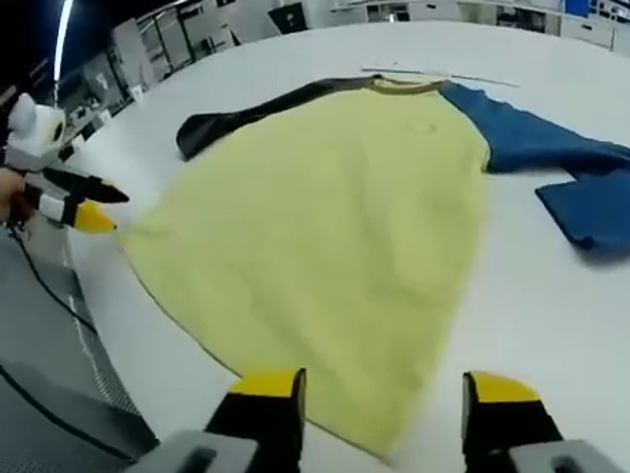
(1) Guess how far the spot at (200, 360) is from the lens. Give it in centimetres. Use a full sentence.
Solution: Along the camera's viewing axis, the spot at (200, 360) is 19.3 centimetres out.
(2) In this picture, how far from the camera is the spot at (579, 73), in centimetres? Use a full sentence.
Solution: The camera sees the spot at (579, 73) at a depth of 34.3 centimetres.
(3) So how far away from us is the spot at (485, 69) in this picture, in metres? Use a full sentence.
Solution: The distance from the camera to the spot at (485, 69) is 0.402 metres.
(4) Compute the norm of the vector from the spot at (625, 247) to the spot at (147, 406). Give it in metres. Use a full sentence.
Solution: A straight line from the spot at (625, 247) to the spot at (147, 406) would be 0.371 metres long.
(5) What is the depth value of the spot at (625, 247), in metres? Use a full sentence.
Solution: From the lens, the spot at (625, 247) is about 0.126 metres away.
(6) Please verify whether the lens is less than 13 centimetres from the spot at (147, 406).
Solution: No.
